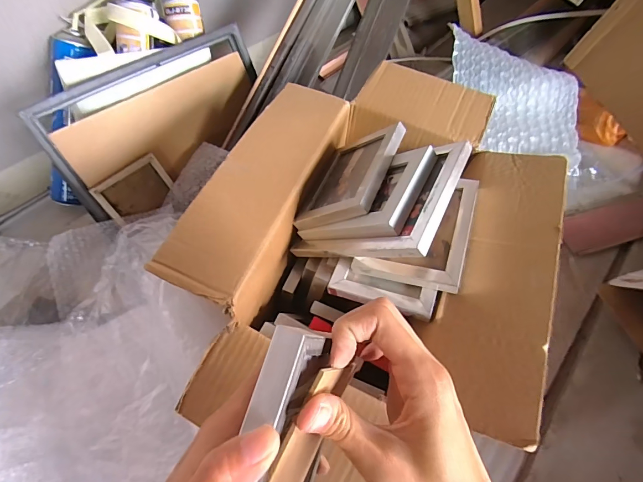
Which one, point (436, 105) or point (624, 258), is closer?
point (436, 105)

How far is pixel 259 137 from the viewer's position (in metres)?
0.461

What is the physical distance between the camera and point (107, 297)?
1.407ft

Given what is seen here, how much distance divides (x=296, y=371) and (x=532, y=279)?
0.954 feet

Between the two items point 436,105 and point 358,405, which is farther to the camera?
point 436,105

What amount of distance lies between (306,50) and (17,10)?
0.464 metres

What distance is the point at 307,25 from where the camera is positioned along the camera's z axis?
2.157ft

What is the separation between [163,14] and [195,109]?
0.162 metres

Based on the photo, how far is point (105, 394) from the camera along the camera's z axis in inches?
16.07

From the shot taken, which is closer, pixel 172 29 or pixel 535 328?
pixel 535 328

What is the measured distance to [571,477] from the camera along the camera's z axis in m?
0.486

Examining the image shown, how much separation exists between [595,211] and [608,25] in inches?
15.06

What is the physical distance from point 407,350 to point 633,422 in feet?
1.792

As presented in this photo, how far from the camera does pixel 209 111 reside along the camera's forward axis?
66.7cm

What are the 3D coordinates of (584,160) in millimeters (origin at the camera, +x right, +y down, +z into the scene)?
(544, -168, 760)

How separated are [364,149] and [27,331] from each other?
0.504 meters

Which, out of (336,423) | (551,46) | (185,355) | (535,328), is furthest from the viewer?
(551,46)

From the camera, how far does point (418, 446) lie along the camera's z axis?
0.174 m

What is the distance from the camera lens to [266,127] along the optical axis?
1.544ft

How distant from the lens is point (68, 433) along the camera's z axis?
14.99 inches

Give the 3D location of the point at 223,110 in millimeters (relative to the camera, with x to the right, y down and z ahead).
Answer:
(-180, -242, 678)

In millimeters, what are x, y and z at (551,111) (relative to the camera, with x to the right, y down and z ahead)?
(463, -260, 741)

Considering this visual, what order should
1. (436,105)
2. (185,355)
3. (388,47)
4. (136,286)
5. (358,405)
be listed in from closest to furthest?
(358,405) → (185,355) → (136,286) → (436,105) → (388,47)
